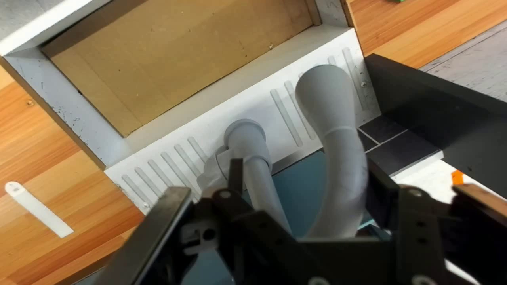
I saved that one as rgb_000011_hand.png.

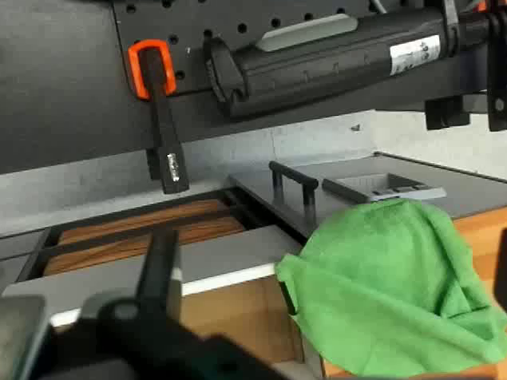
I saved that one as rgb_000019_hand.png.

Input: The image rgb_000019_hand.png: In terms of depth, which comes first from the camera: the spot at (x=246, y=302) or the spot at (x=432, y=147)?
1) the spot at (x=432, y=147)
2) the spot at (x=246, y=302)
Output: 2
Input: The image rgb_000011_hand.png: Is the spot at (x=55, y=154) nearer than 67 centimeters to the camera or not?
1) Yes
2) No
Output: 1
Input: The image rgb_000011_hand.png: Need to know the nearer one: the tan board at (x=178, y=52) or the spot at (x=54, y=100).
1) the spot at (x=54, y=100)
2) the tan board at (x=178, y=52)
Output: 1
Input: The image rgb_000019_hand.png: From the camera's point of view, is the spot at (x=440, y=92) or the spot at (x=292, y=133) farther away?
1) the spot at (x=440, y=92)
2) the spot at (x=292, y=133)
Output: 2
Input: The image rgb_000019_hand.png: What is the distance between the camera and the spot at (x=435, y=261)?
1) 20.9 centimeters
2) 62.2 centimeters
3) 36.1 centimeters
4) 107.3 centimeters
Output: 2
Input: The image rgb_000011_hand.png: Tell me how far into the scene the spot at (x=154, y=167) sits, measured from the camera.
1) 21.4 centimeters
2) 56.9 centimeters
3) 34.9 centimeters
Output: 3
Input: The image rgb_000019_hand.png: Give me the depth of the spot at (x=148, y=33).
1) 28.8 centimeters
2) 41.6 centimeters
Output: 2
